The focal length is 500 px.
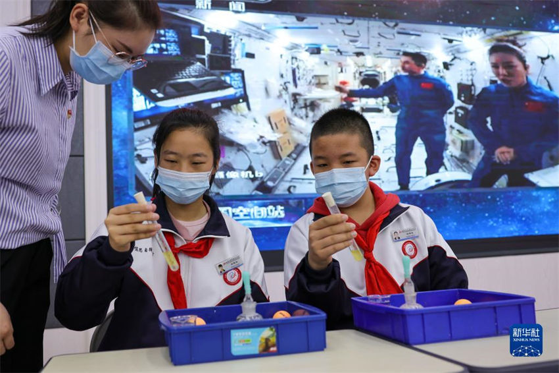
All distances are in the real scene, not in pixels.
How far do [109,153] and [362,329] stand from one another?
69.5 inches

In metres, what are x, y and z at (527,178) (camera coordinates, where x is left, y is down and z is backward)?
(-1.55, -0.05, -3.12)

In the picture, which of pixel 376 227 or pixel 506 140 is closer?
pixel 376 227

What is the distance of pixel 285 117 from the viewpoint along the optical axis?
9.04 ft

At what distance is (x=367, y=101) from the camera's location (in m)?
2.87

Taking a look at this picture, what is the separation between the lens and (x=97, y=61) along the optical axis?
137 centimetres

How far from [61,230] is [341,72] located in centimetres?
188

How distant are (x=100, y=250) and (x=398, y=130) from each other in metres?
2.15

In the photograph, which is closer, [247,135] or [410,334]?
[410,334]

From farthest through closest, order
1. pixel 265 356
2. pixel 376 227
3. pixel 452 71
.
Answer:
pixel 452 71
pixel 376 227
pixel 265 356

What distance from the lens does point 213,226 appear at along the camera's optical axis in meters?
1.41

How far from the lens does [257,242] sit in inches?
106

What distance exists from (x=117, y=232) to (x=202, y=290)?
0.41m

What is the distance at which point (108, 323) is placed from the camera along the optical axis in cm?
137

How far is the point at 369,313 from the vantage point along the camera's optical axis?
3.63 feet

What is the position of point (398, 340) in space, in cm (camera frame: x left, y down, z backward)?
(-24, 31, -101)

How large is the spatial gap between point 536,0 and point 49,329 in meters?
3.41

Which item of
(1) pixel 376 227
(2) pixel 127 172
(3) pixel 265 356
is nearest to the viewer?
(3) pixel 265 356

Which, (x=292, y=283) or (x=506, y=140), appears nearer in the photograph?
(x=292, y=283)

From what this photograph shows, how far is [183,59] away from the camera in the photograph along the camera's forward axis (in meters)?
2.59

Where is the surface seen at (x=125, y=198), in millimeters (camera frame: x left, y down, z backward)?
(771, 61, -2504)

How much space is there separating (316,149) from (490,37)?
2.05 m

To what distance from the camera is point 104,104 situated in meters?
2.45
